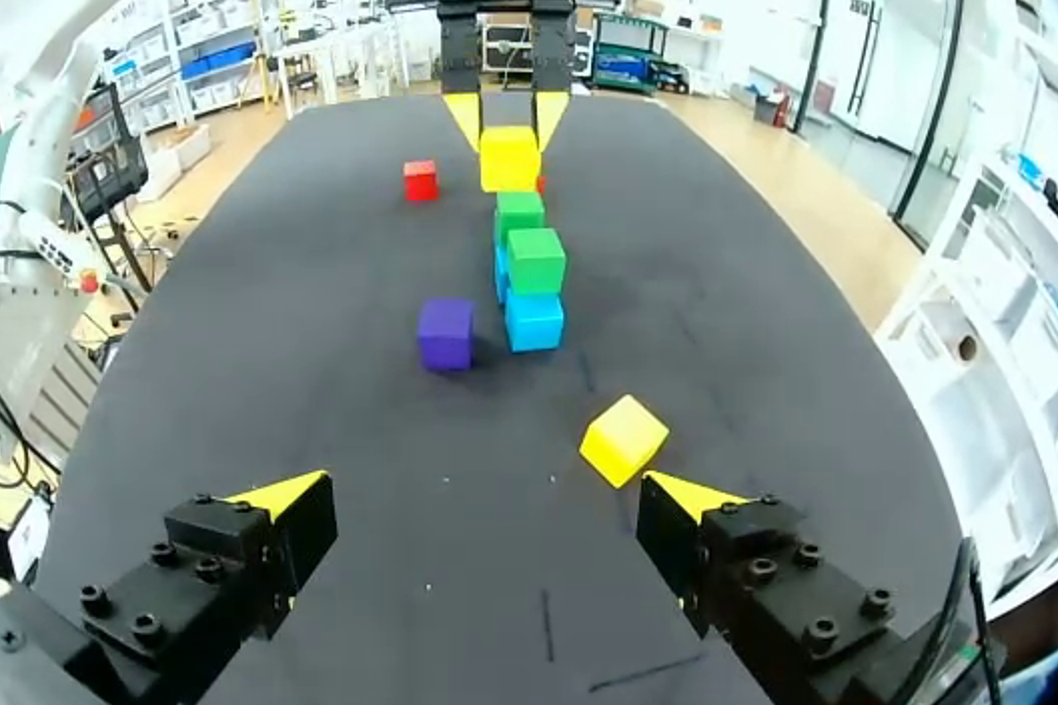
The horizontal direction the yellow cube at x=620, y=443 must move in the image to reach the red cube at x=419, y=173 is left.
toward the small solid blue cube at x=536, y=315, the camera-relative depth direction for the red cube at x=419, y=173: closer
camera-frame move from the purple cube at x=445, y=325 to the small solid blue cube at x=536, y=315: 5.2 cm to the right, 0.6 cm up and 1.0 cm forward
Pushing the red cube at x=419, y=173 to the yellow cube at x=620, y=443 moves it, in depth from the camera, closer
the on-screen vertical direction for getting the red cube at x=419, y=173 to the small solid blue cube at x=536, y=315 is down
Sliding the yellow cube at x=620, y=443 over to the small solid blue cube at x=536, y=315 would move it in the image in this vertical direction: up.
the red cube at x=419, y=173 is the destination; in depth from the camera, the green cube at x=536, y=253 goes farther
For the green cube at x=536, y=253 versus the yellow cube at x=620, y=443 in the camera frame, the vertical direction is up.
